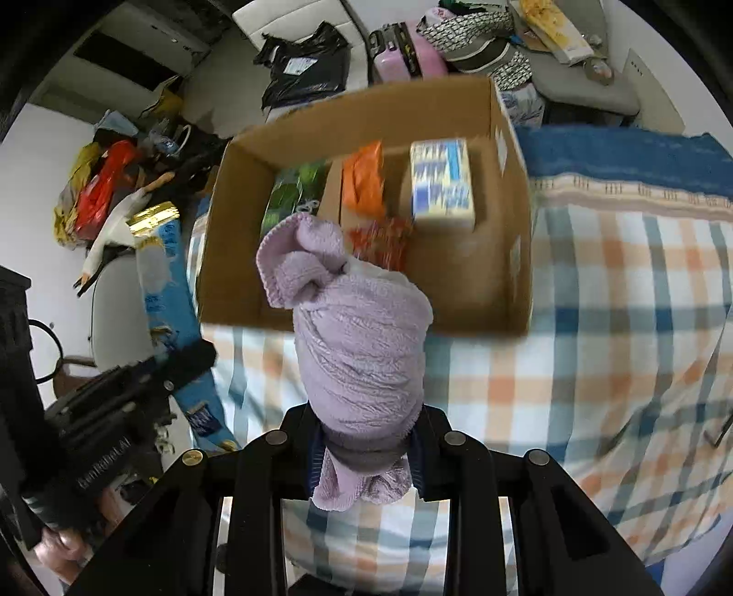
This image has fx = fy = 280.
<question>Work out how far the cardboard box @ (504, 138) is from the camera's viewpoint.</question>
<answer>about 20.0 cm</answer>
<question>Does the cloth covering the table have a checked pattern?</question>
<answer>Yes, it does.</answer>
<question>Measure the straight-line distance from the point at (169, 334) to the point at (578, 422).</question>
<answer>about 36.7 cm</answer>
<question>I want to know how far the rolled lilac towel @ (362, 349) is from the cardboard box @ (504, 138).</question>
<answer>about 24.5 cm</answer>
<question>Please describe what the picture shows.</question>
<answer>A black gripper holds a rolled lilac towel above a table with a checked cloth and an open cardboard box containing several packaged items, while another robotic arm holds a blue packet at the left.</answer>
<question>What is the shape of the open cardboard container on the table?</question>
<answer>Rectangular.</answer>
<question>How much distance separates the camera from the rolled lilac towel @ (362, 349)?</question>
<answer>about 7.8 cm</answer>
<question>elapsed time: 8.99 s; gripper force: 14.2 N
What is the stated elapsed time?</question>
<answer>The stated elapsed time is 8.99 s.</answer>
